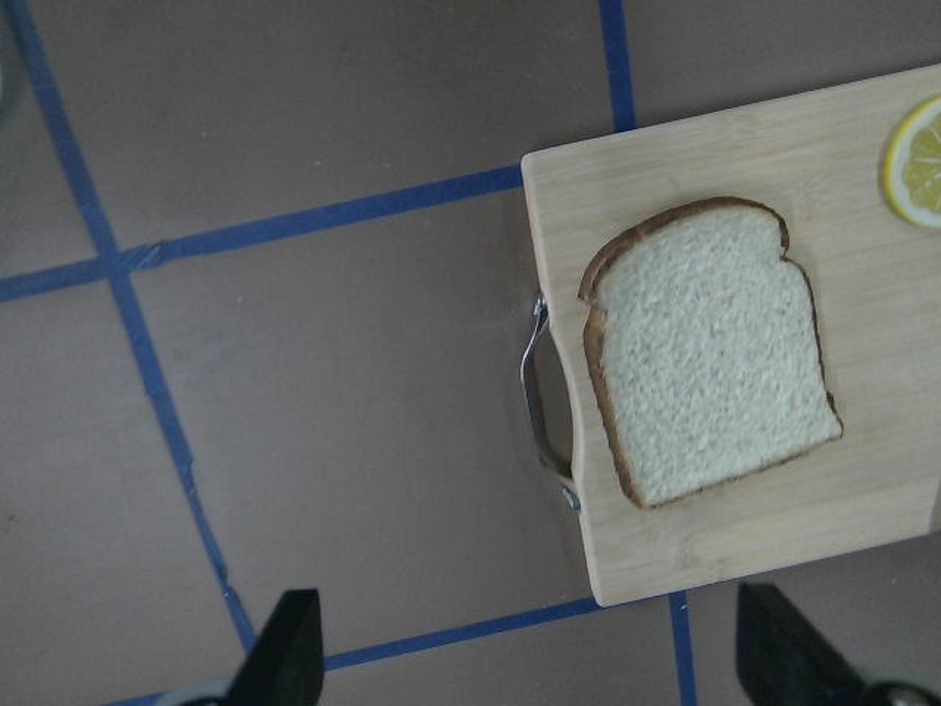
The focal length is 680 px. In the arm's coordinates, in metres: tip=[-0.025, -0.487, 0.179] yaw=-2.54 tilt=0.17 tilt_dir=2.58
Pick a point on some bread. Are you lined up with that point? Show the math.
Bread: pixel (703, 344)
Spot straight below the gripper: (472, 373)
Offset right in the picture ~ 0.106 m
Offset up in the picture ~ 0.016 m
Picture right, in the arm's axes = (cos(yaw), sin(yaw)) = (cos(-2.54), sin(-2.54)) = (-0.824, -0.566)
Picture up, in the arm's axes = (-sin(yaw), cos(yaw)) = (0.566, -0.824)
Move = offset right * picture right + offset up * picture up = 0.106 * (-0.824, -0.566) + 0.016 * (0.566, -0.824) = (-0.078, -0.073) m
New position = tip + move = (-0.025, -0.487) + (-0.078, -0.073) = (-0.103, -0.560) m
Length of the move = sqrt((-0.078)**2 + (-0.073)**2) = 0.107 m
Lined up (within 0.02 m)? 0.107 >= 0.02, so no
